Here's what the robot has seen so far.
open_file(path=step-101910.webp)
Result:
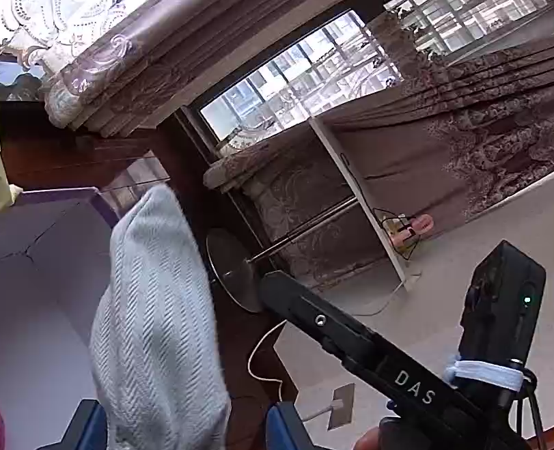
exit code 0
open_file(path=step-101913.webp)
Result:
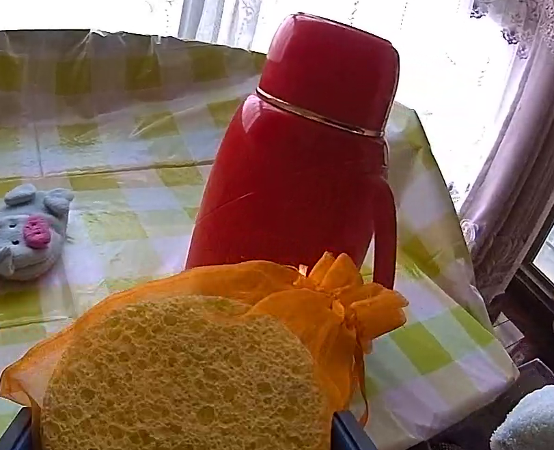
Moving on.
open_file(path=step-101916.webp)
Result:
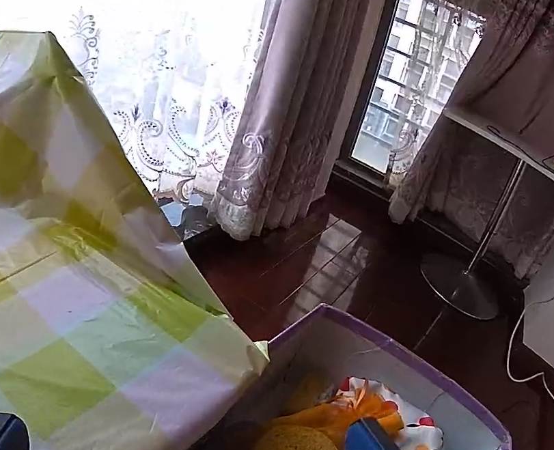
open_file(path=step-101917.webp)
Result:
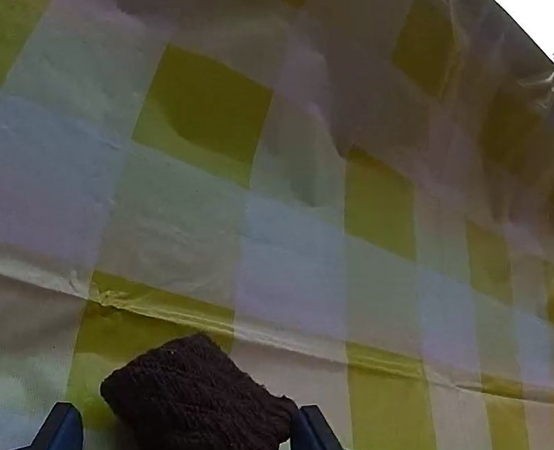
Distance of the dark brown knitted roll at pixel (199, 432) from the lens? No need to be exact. 0.1 metres
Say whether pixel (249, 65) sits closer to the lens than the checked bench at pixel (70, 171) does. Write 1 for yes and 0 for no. 0
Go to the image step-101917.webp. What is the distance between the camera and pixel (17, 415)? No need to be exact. 0.1 metres
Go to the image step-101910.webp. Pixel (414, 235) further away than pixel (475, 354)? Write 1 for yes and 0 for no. 1
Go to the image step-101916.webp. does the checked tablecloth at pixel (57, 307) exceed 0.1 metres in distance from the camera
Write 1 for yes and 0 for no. 1
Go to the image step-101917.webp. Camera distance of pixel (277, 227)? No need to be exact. 0.2 metres
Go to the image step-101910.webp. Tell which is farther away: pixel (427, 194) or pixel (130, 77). pixel (427, 194)
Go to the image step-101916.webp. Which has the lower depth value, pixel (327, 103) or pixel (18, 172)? pixel (18, 172)
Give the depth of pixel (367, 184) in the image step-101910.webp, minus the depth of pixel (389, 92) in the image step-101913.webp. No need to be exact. 1.7 metres
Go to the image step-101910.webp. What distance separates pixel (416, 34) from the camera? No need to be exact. 1.7 metres
